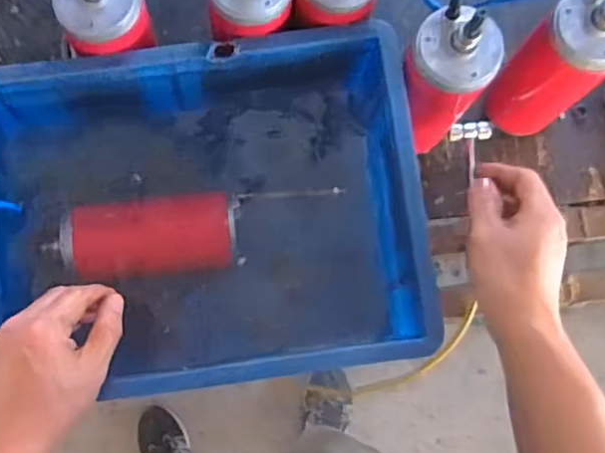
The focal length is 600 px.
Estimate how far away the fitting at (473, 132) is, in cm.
64.7
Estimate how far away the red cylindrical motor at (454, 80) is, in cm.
57.2
